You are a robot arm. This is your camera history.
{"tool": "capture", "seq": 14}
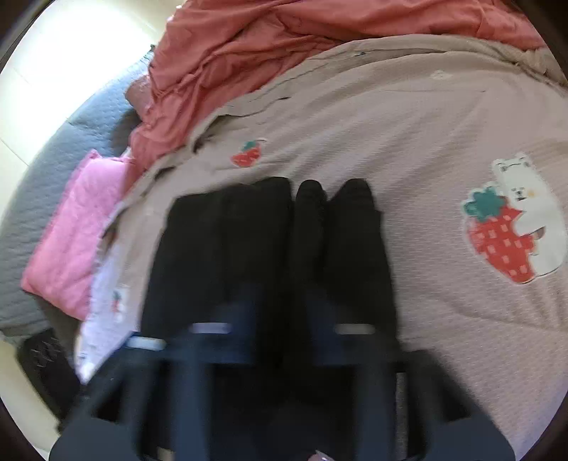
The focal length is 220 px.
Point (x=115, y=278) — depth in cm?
41.6 centimeters
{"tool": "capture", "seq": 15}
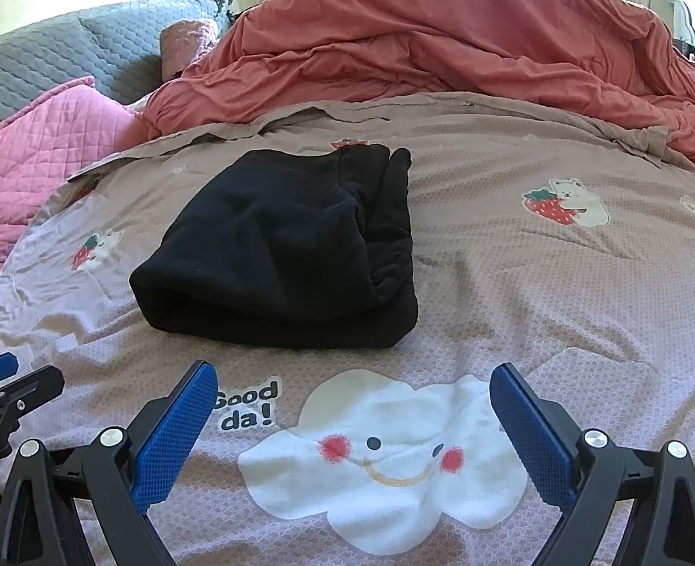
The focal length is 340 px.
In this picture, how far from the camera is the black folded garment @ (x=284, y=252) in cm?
22.6 centimeters
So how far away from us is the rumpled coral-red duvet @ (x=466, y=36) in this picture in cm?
48.1 centimeters
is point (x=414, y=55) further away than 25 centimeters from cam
Yes
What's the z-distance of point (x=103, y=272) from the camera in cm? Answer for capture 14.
49.7 centimeters
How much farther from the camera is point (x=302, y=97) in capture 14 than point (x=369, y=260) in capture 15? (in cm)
5.5 centimeters
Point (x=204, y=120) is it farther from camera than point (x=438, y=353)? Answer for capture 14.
Yes
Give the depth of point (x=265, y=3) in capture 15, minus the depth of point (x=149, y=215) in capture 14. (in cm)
12.9 centimeters
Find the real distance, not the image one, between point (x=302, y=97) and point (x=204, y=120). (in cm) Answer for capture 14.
22.9 centimeters
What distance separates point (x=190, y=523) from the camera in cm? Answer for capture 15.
12.9 centimeters
